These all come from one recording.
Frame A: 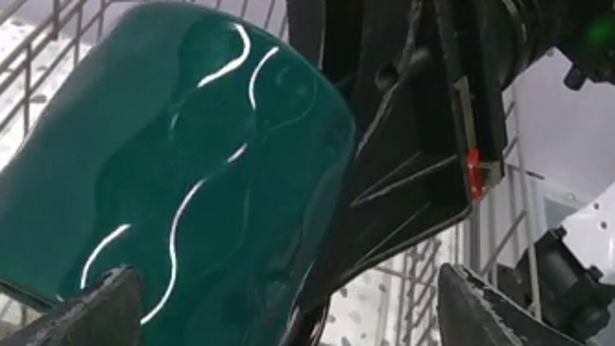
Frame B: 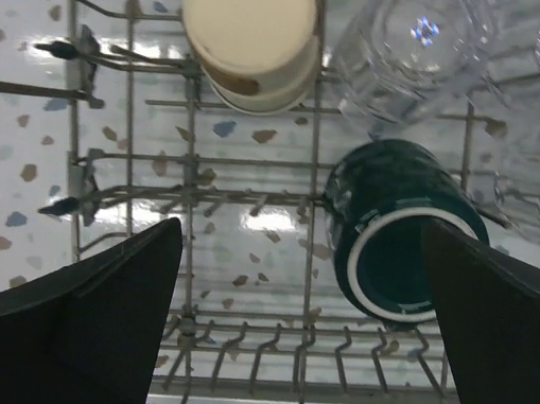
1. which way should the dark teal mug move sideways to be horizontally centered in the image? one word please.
left
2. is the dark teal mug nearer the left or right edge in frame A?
left
